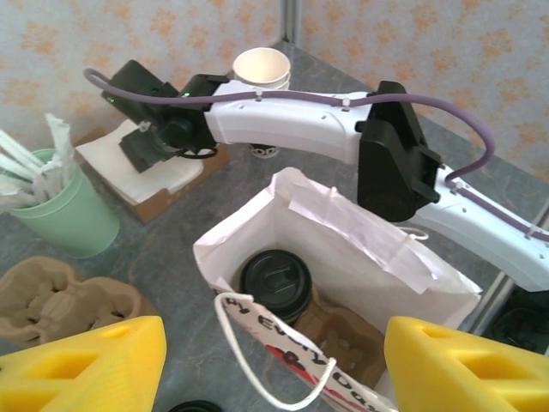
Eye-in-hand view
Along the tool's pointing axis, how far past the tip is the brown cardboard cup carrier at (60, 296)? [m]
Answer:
About 0.257 metres, forward only.
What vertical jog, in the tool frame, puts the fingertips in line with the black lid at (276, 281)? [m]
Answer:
The up/down move of the end effector in its own frame that lines it up with the black lid at (276, 281) is 0.183 metres down.
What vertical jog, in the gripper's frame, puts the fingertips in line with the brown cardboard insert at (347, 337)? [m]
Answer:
The up/down offset of the brown cardboard insert at (347, 337) from the tool axis, in the gripper's frame, is 0.297 metres down.
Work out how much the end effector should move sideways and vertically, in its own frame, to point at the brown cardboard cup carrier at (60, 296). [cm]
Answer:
Go 27.0 centimetres to the left and 21.3 centimetres down.
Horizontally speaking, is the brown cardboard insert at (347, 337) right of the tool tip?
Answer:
Yes
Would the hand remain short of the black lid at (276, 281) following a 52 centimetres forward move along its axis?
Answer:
No
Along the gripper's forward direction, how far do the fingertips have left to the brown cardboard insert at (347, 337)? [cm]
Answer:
Close to 27.5 centimetres.
